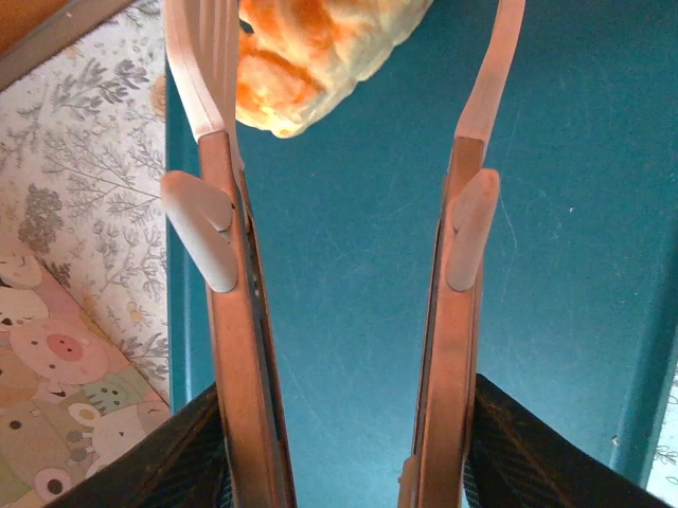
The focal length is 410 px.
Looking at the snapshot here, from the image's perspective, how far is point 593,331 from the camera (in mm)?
177

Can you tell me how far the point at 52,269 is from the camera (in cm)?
35.1

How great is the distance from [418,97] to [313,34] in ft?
0.187

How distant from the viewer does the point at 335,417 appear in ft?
0.785

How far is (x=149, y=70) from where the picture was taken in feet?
0.888

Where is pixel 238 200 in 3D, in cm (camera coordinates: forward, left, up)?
(7.9, 1.9, 1.1)

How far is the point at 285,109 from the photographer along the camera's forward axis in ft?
0.605

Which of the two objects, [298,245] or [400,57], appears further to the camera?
[298,245]

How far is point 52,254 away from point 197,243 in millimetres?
358

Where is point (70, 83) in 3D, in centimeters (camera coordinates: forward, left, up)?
(30.7, 20.3, 13.2)

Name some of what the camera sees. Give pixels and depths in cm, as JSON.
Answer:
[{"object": "pull-apart roll", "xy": [307, 48], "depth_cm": 16.8}]

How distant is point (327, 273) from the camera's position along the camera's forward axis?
227 millimetres

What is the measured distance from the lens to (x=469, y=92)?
0.182 m

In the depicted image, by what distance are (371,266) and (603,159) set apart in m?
0.112

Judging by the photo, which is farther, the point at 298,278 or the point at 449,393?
the point at 298,278

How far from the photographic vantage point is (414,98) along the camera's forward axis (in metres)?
0.192

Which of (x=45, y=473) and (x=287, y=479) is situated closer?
(x=287, y=479)

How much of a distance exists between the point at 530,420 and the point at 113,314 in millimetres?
333
